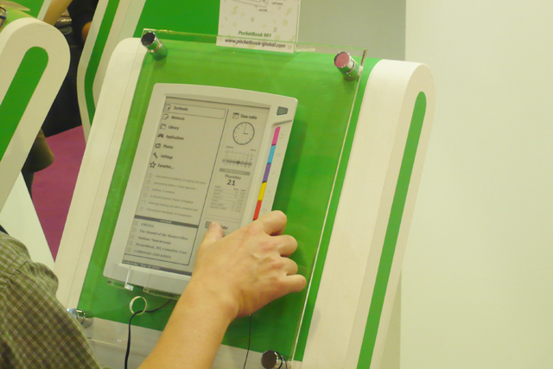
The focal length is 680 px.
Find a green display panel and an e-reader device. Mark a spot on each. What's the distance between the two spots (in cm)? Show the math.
Green display panel: at (296, 174), depth ≈ 84.0 cm
E-reader device: at (195, 177), depth ≈ 85.8 cm
Gap across the image ≈ 12.6 cm
Depth gap = 85.8 − 84.0 = 1.8 cm
Total distance = √(gap across the image² + depth gap²) = √(12.6² + 1.8²) = 12.7 cm
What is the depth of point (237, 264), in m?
0.750
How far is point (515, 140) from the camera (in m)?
1.007
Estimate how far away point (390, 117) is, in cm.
82.1
